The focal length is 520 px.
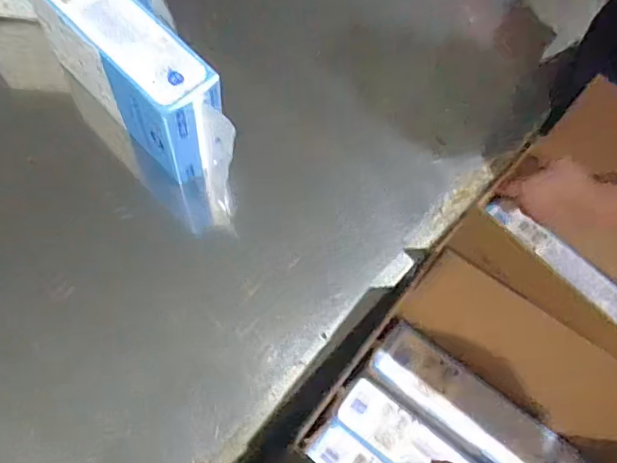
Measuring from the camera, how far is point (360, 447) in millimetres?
729

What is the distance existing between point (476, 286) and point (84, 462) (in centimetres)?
56.4

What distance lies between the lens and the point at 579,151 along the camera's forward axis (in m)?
0.74

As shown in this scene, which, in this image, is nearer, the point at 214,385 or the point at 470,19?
the point at 214,385

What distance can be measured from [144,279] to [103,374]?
0.454 feet

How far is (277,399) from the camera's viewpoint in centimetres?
61.9

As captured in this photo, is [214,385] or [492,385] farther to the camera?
[492,385]

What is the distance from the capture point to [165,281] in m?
0.69

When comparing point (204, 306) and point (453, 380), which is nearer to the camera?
point (204, 306)

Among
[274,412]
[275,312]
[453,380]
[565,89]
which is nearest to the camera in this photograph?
[274,412]

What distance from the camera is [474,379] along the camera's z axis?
747 millimetres

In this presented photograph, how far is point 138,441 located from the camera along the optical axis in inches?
23.89

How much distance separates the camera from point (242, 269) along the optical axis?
705 mm

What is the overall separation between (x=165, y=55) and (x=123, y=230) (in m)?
0.24

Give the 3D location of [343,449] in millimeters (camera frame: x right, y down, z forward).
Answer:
(48, 316, 728)

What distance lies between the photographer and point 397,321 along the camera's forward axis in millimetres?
774

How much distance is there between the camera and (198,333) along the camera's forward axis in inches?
26.09

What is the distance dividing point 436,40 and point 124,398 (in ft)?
2.34

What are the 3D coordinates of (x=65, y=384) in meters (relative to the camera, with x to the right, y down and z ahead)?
(-0.319, 0.201, 0.629)

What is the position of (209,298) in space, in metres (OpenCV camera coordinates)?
(-0.133, 0.092, 0.677)

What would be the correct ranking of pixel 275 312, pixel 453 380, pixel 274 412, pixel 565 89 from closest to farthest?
1. pixel 274 412
2. pixel 275 312
3. pixel 453 380
4. pixel 565 89

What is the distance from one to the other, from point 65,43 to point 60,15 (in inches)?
2.52

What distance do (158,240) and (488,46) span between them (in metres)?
0.58
